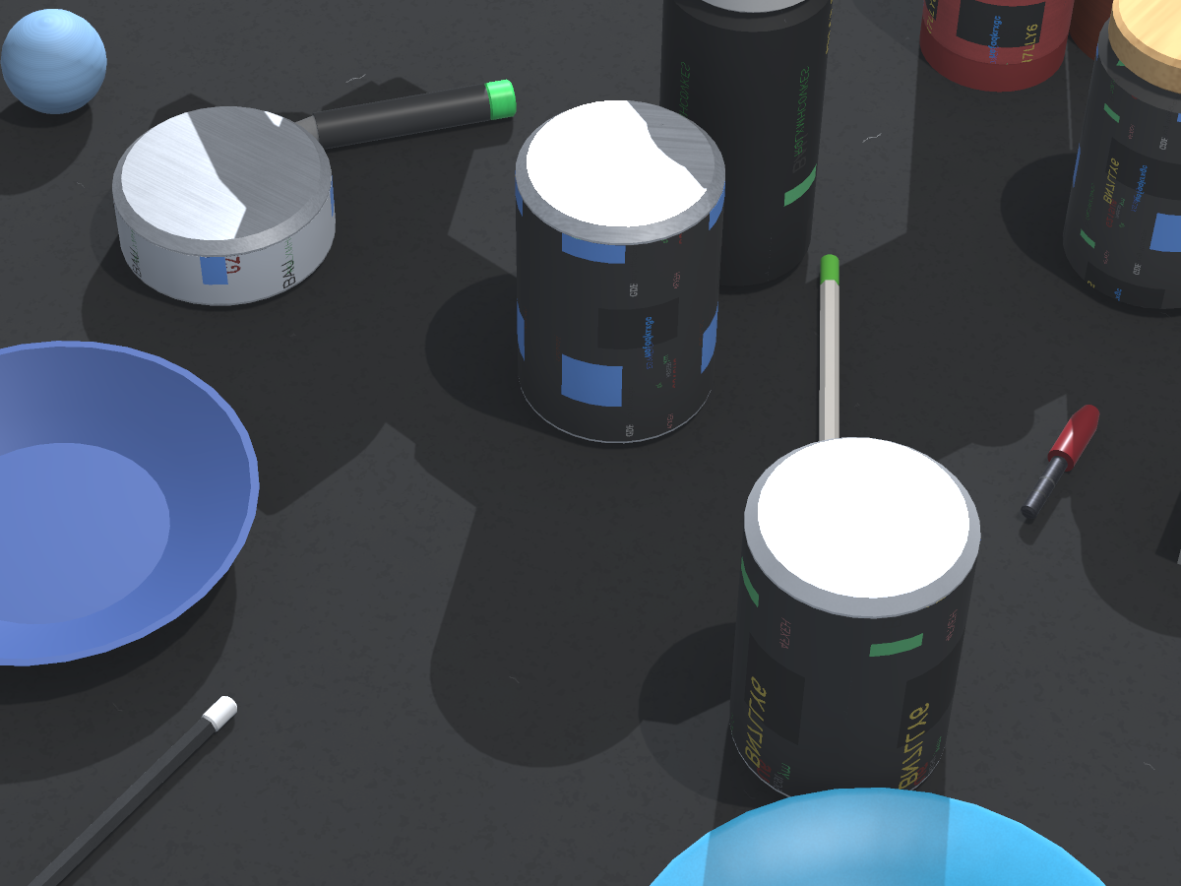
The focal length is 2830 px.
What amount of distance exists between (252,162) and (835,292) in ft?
0.761

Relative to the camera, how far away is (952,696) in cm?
92.9

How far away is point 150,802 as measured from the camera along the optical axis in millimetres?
941

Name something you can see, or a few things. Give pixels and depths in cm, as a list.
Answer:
- can (618, 269): 97.9 cm
- ball (53, 61): 114.1 cm

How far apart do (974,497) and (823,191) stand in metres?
0.171

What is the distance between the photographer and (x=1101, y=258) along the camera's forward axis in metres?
1.088

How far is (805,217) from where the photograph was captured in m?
1.092

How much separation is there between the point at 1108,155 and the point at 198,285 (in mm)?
348

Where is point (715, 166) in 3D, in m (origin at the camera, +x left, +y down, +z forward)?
(-0.044, -0.097, 0.992)

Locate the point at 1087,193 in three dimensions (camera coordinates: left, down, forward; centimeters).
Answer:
(-19.0, -9.5, 107.8)

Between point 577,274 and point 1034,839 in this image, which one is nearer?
point 1034,839

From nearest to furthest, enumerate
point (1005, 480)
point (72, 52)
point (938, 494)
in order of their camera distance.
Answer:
point (938, 494) → point (1005, 480) → point (72, 52)

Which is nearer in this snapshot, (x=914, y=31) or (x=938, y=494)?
(x=938, y=494)

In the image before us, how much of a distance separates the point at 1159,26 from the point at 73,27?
0.434m

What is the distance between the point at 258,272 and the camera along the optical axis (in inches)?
42.65

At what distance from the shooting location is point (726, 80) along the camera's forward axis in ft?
3.358

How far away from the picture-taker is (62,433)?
1.044 m

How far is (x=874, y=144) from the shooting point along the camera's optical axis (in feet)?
3.820
